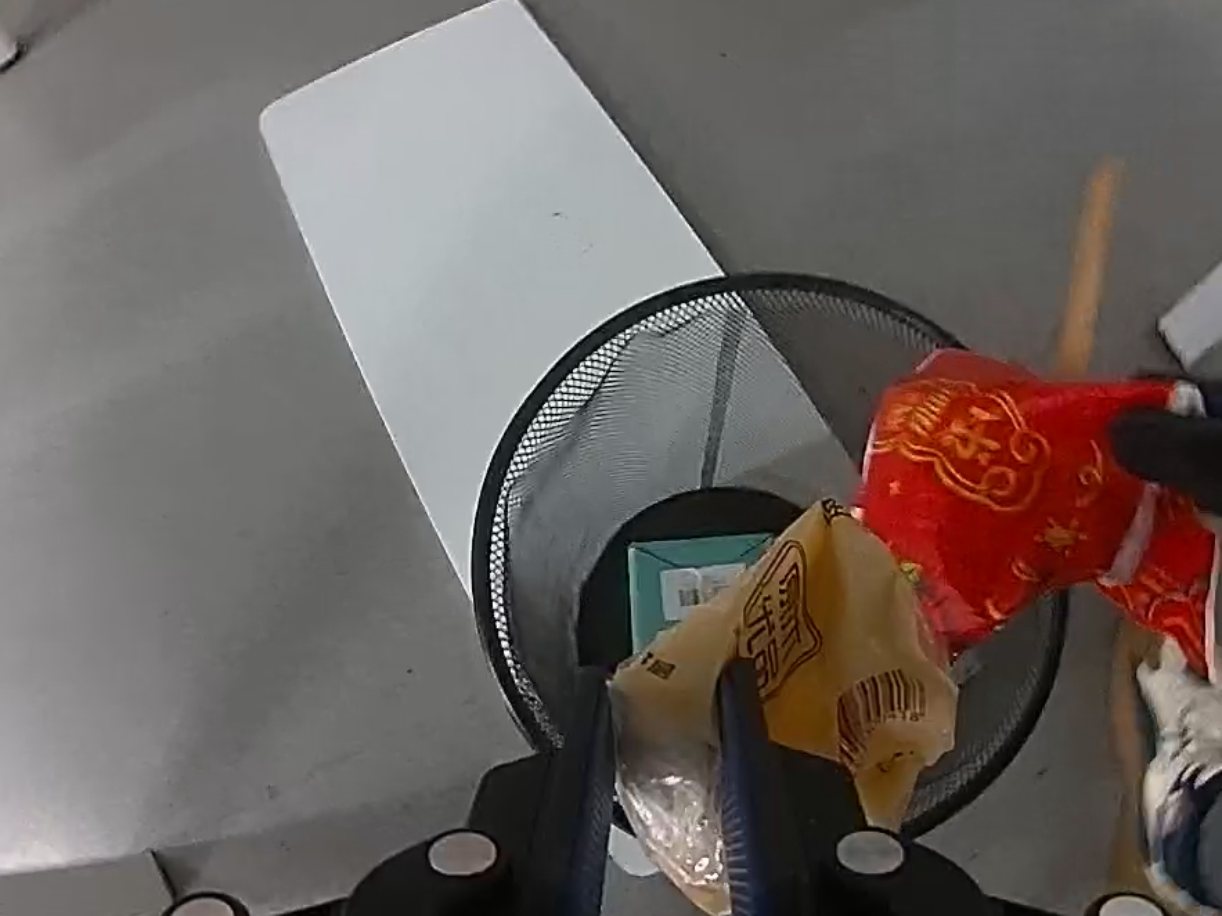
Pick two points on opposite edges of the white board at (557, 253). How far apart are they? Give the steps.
Actual span: about 30.1 cm
Opposite edges: (353, 352), (669, 200)
Span in pixels = sqrt((669 - 353)^2 + (352 - 200)^2) = 351 px
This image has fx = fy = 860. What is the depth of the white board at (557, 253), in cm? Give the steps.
Depth = focal length * actual span / span in pixels = 860 * 30.1 / 351 = 73.7 cm
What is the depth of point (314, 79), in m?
0.778
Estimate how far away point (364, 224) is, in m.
0.710
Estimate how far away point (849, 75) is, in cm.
79.9
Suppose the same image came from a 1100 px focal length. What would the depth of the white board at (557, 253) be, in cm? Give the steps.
Depth = focal length * actual span / span in pixels = 1100 * 30.1 / 351 = 94.3 cm
